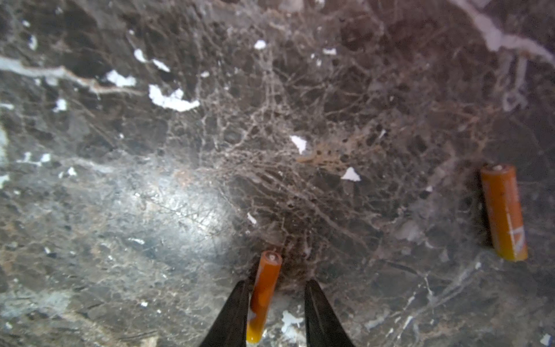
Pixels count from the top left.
how much further forward from fingertips to the thin orange cylindrical battery at column 498, row 175
(in cm) Return JSON.
Answer: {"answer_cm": 1.3}
Figure out whether the thin orange cylindrical battery at column 498, row 175 lies left or right of the hand. Return JSON.
Answer: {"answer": "right"}
In the picture from the camera on the wrist, what's the up/down difference between the thin orange cylindrical battery at column 498, row 175 and the gripper's direction line? (in cm) Return JSON. Use signs: + is down.
Answer: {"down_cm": -5.2}
